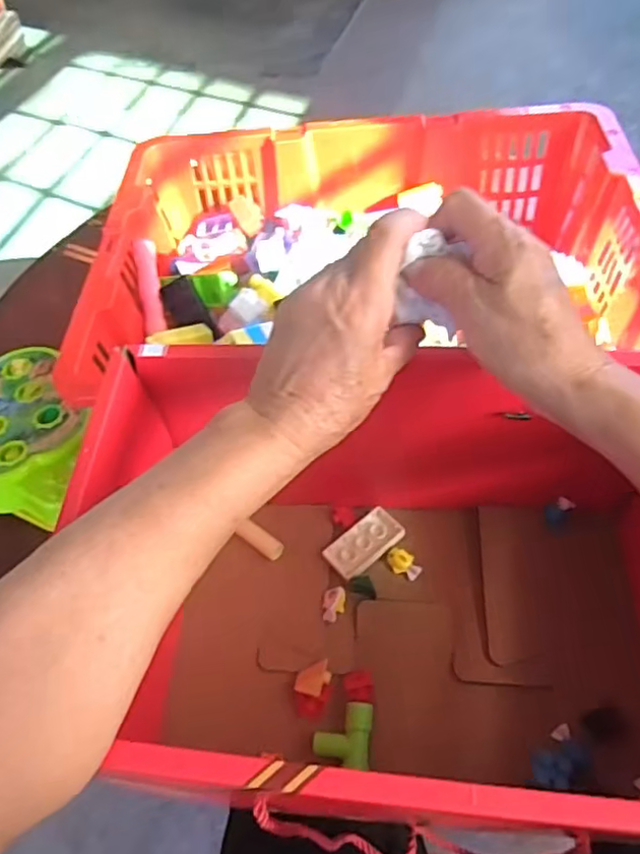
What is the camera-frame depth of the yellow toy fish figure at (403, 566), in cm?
51.1
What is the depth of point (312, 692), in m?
0.45
